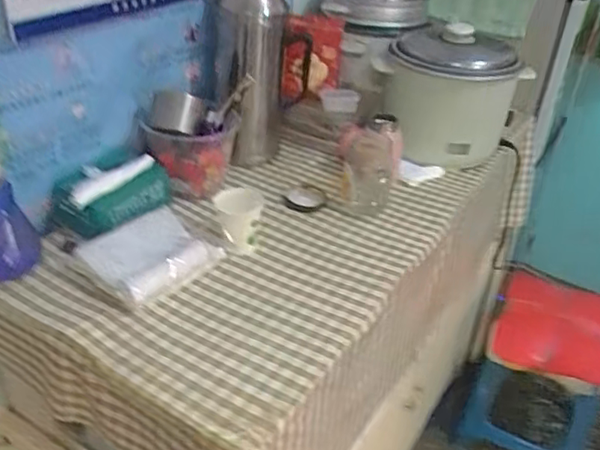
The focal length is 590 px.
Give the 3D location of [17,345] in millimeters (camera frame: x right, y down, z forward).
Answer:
(-377, 161, 798)

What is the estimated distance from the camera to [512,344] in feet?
4.784

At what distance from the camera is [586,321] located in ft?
4.816

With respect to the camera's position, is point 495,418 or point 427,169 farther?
point 495,418

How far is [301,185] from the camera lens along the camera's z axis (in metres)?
1.108

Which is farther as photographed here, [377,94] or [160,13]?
[377,94]

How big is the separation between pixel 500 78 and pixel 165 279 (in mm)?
660

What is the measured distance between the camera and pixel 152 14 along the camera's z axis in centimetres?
99.8

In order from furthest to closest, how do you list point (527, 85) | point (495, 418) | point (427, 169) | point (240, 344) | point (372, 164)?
point (495, 418) > point (527, 85) > point (427, 169) > point (372, 164) > point (240, 344)

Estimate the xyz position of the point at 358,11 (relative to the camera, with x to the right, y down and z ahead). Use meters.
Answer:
(0.126, -0.461, 1.275)

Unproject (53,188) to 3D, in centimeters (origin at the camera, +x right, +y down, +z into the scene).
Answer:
(-37.8, -5.6, 91.5)

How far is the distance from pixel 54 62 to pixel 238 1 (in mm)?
357

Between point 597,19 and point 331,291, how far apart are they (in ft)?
3.358

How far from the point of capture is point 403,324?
0.969 metres

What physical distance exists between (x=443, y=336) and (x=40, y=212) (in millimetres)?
824

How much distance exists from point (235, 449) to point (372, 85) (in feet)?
2.665

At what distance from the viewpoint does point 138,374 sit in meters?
0.685

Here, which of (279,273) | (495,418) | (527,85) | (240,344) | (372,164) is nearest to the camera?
(240,344)

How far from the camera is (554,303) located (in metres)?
1.579

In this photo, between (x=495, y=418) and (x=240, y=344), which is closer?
(x=240, y=344)

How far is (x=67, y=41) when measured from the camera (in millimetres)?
879

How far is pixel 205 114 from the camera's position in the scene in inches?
40.19

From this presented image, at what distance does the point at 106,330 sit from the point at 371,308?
34.9 centimetres
